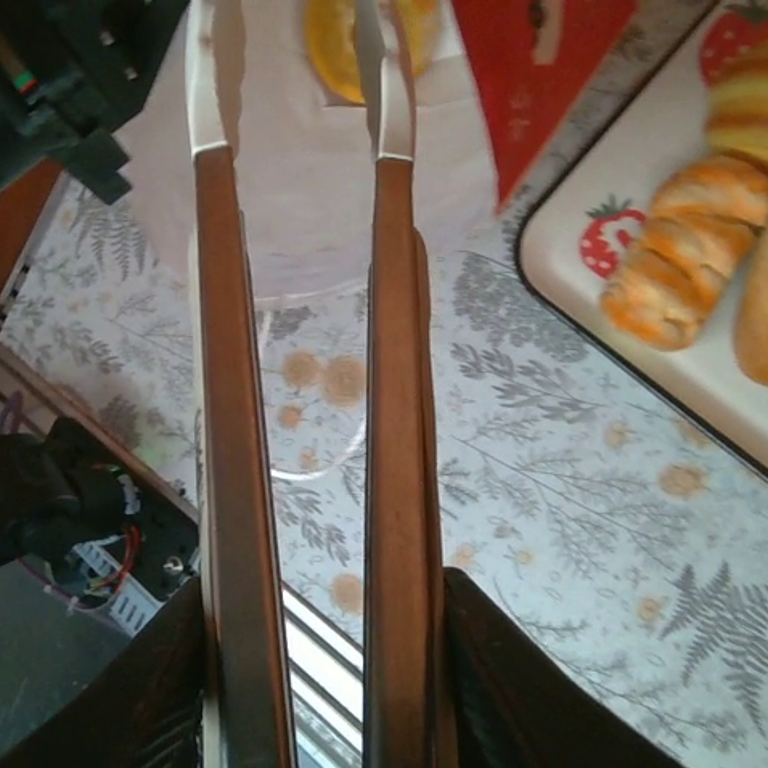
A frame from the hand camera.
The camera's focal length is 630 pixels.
1. Looking at this frame, how far are the fingertips from the fake bread roll located at x=678, y=269? Tell me briefly.
Distance is 340 millimeters.
